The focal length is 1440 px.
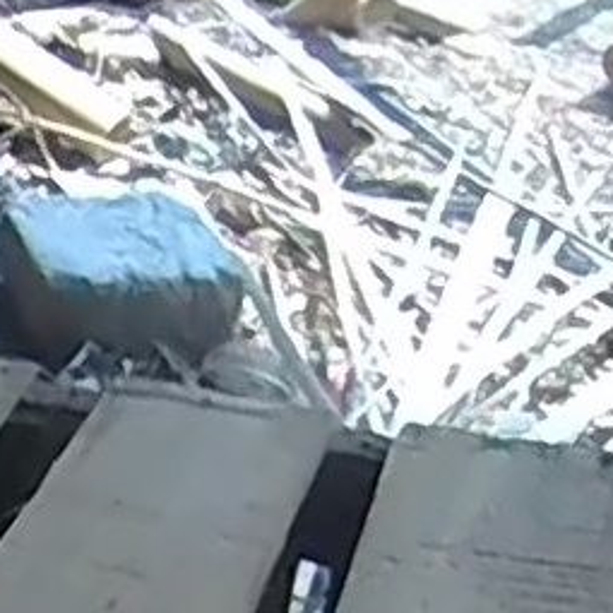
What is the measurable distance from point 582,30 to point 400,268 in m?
0.993

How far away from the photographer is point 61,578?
48.5 cm

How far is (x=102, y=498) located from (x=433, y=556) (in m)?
0.120

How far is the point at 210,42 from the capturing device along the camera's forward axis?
1968 mm

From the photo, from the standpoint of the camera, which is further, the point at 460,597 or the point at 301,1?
the point at 301,1

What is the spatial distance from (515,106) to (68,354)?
912mm

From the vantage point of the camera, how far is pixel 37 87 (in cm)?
167.8

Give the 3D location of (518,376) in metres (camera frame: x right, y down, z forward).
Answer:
(0.199, 0.065, 1.390)

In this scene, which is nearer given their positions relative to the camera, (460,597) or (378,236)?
(460,597)

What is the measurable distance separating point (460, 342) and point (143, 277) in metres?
0.338

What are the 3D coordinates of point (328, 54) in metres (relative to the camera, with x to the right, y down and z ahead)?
(0.031, -0.356, 2.017)

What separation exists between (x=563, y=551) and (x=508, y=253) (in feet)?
3.652

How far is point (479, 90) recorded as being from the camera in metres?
2.033

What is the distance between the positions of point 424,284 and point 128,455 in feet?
3.310

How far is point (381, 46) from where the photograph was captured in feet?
6.979

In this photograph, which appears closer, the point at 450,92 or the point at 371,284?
the point at 371,284

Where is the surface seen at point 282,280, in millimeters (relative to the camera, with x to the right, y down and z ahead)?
(-26, -28, 1534)

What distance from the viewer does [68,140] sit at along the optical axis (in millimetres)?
1656

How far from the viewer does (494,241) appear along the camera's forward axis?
1618 millimetres

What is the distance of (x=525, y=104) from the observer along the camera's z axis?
6.614 ft

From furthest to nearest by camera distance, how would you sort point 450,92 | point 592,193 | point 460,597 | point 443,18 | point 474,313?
point 443,18 > point 450,92 > point 592,193 > point 474,313 > point 460,597

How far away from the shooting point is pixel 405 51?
6.968 ft

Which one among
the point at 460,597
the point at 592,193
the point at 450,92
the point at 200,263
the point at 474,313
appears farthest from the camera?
the point at 450,92
